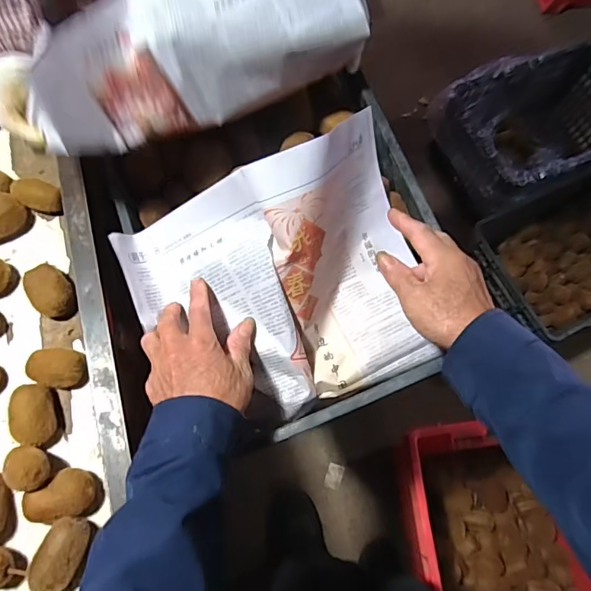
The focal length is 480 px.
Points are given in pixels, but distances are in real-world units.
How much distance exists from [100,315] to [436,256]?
38.6cm

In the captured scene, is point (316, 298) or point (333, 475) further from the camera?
point (333, 475)

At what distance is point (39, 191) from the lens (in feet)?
2.05

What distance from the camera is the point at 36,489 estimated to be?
497 mm

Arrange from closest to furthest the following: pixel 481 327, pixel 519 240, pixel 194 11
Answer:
pixel 481 327
pixel 194 11
pixel 519 240

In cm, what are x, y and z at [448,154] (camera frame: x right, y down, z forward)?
(47.7, -43.9, 149.4)

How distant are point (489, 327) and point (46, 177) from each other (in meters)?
0.61

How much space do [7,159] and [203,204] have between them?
390 mm

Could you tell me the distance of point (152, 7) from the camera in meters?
0.45

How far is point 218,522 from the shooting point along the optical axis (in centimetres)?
113.9

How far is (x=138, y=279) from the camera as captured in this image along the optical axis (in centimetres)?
53.0

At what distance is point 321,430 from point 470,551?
460mm

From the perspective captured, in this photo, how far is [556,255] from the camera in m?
1.43

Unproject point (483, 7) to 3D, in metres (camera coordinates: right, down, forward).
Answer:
(0.792, -1.216, 2.030)

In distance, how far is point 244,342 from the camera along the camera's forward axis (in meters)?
0.48

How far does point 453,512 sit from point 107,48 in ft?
3.94

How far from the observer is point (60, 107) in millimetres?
434

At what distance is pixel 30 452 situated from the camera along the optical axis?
1.635 ft

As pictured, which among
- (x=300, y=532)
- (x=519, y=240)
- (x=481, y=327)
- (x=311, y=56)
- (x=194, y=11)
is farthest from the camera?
(x=519, y=240)

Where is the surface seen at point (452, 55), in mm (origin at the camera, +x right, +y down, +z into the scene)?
(648, -995, 1992)

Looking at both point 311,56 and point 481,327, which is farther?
point 311,56

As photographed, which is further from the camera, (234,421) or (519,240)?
(519,240)

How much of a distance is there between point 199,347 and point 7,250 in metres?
0.37
